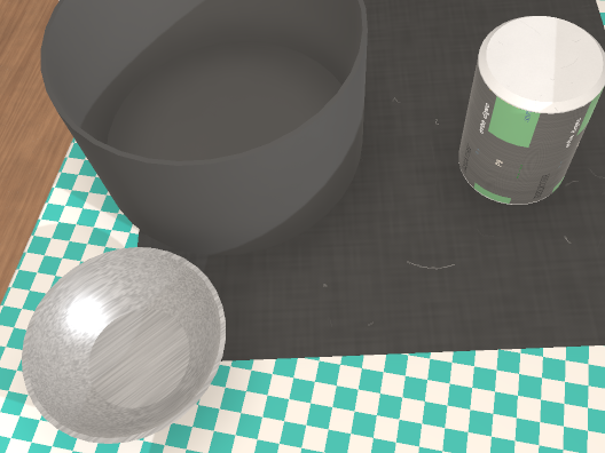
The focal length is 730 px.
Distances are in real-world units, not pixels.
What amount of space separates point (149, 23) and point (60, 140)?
1.15 metres

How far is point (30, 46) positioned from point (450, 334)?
5.193ft

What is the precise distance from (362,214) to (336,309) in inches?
2.86

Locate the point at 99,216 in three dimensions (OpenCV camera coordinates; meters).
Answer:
(-0.144, -0.007, 0.518)

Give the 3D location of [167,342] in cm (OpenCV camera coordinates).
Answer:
(-8.5, 7.4, 46.4)

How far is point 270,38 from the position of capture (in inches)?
22.64

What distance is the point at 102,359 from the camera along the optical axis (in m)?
0.46

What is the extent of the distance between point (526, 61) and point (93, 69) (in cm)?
29.3

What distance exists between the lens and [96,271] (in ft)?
1.52

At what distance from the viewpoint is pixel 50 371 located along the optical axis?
0.44 metres

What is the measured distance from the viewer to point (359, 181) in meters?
0.52

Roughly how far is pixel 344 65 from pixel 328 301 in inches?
6.97

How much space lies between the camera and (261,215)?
455 millimetres

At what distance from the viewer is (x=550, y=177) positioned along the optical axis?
470 millimetres

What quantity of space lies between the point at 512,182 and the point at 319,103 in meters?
0.16

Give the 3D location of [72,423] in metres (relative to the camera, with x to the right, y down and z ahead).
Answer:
(-0.131, 0.113, 0.418)

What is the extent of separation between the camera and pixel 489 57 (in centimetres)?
42.2

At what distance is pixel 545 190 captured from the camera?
0.48 meters
